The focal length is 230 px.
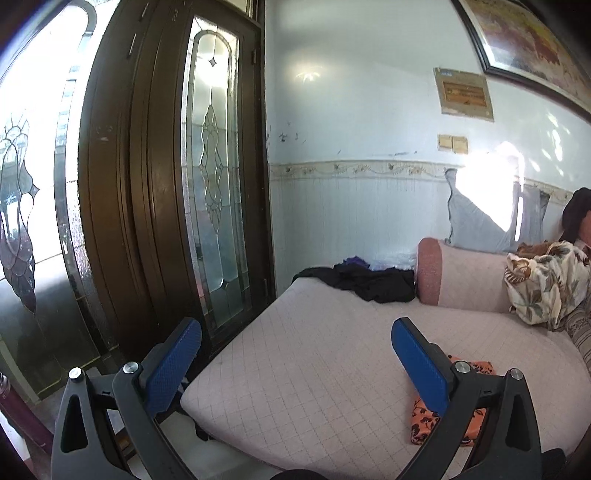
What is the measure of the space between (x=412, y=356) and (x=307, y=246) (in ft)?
4.153

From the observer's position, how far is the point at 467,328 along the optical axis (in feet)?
1.931

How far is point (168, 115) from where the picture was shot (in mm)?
622

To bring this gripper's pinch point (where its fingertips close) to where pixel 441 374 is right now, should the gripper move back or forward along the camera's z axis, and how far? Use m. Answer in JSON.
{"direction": "back", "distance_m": 0.069}

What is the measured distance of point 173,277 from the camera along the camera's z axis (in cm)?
75.4

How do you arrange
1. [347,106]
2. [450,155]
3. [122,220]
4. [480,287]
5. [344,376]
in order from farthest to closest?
[347,106]
[450,155]
[480,287]
[122,220]
[344,376]

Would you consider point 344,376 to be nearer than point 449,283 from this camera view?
Yes

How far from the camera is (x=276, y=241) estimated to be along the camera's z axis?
1366 mm

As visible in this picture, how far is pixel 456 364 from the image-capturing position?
63mm

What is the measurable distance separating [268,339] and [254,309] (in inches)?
25.78

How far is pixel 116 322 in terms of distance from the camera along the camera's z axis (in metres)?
0.542

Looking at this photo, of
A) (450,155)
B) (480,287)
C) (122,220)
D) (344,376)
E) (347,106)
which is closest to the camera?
(344,376)

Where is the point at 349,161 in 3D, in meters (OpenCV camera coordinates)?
(0.289, -0.485, 1.100)

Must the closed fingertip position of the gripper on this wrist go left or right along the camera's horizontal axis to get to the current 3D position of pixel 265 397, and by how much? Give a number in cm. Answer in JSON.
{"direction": "left", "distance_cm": 6.1}

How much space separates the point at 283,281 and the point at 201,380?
104.2 centimetres

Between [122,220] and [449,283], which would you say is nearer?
[122,220]

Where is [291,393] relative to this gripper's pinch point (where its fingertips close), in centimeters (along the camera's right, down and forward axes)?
(-0.6, 27.0, 30.0)

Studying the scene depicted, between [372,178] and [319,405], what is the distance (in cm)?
103.6

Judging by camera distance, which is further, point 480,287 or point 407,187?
point 407,187

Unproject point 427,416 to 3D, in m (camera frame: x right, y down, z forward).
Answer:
(0.249, 0.305, 0.287)

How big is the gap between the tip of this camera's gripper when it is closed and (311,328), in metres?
0.589

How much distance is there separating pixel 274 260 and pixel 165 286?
28.98 inches

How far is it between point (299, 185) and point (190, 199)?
2.141 feet

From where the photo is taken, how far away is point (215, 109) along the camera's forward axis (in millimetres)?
828

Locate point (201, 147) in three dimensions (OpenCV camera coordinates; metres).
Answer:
(-0.386, -0.440, 0.810)

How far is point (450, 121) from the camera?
2.601 ft

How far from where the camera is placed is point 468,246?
80.9cm
